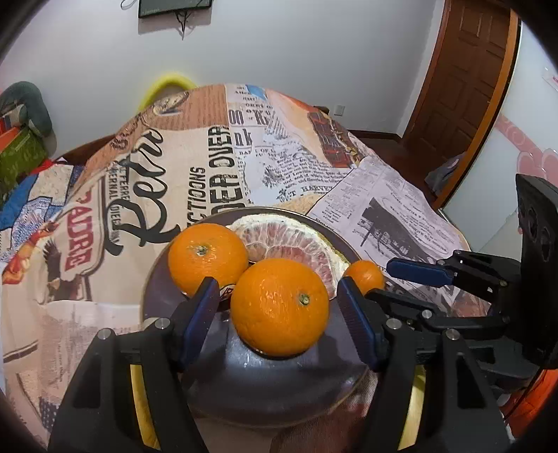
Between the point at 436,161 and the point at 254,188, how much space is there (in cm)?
205.1

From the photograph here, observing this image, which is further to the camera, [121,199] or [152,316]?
[121,199]

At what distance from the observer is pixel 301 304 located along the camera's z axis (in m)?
0.119

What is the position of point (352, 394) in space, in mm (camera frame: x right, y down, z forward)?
(56, 128, 121)

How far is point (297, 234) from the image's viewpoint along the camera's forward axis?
0.186m

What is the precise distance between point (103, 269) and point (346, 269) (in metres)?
0.221

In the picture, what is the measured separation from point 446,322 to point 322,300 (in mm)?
81

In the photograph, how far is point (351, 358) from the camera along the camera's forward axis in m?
0.137

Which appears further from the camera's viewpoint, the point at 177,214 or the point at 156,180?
the point at 156,180

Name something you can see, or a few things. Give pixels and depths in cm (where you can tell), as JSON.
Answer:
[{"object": "peeled pomelo wedge", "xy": [285, 240], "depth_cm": 18.5}, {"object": "dark brown plate", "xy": [155, 286], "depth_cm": 15.2}, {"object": "large orange", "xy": [279, 308], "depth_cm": 11.6}, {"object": "wooden door", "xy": [469, 68]}, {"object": "small tangerine", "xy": [363, 278], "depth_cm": 15.3}]

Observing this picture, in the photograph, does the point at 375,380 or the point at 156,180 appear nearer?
the point at 375,380

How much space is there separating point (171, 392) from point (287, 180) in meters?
0.279

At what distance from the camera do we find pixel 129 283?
6.11 inches

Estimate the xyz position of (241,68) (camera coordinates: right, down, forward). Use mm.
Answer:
(-228, -961, 1051)

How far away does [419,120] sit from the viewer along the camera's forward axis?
1.596 meters

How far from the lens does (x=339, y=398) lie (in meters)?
0.111

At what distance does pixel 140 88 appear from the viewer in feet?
2.862

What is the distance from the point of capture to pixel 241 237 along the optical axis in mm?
189
